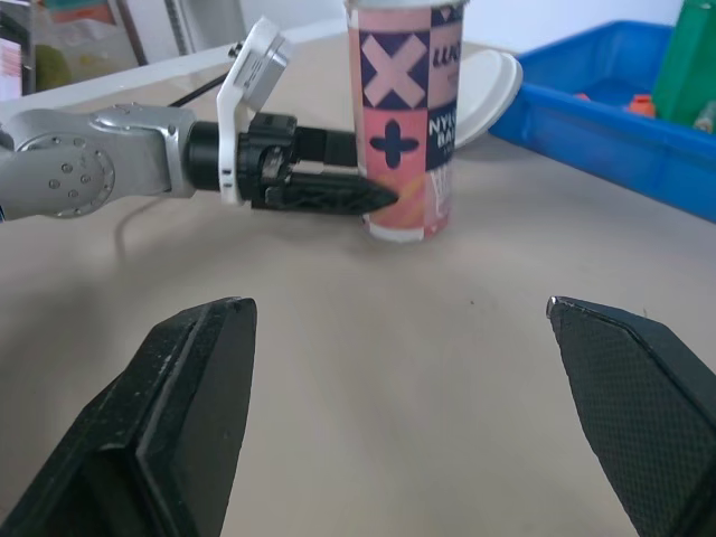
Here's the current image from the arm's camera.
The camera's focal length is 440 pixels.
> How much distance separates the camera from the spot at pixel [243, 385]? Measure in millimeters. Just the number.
85
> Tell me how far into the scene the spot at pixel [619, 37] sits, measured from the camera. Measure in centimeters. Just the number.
47
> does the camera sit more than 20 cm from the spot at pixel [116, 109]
Yep.
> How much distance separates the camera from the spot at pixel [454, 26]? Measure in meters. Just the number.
0.23
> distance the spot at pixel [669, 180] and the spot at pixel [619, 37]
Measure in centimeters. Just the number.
26
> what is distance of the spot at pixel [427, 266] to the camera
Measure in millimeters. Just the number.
285
